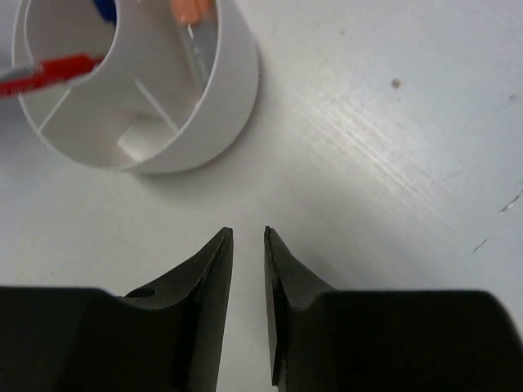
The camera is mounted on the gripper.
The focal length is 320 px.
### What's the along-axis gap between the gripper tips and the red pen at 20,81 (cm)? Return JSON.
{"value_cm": 5}

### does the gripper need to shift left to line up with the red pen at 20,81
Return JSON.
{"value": true}

